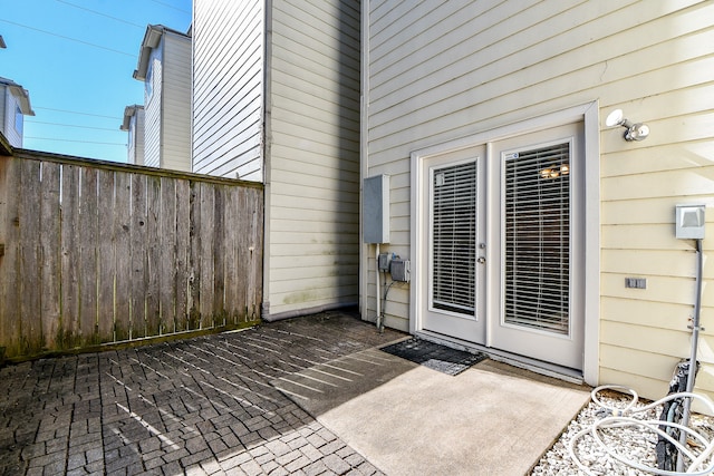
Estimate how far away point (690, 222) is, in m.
1.942
